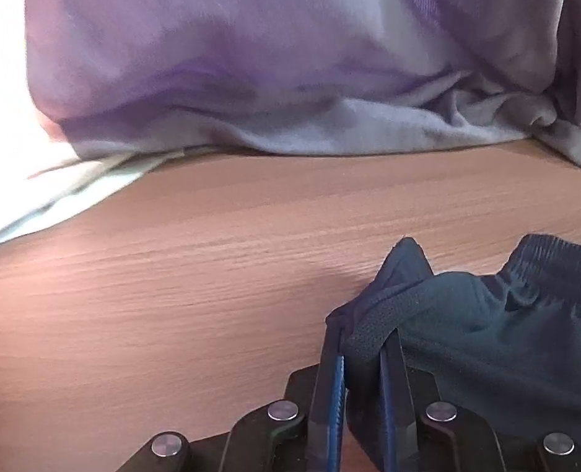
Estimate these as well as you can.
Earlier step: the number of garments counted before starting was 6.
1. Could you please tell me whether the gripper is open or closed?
The gripper is mostly closed, with dark fabric pinched between its fingers.
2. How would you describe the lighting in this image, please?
Bright and washed out at the upper left.
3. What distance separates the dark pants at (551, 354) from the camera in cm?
about 14.0 cm
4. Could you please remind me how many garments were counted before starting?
6 garments
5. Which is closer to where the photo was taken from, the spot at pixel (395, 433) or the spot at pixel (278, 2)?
the spot at pixel (395, 433)
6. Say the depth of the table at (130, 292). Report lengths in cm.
about 22.8 cm
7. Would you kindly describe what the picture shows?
A black two-fingered gripper holds a dark garment with a gathered edge over a brown wood-grain surface, with purple-grey fabric lying across the top of the view.
